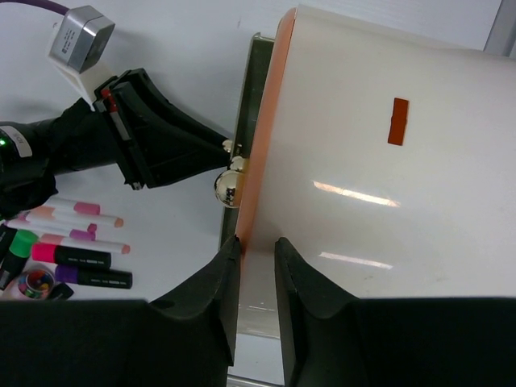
from the fingertips, is the green highlighter under 60 cm away
Reply YES or NO. YES
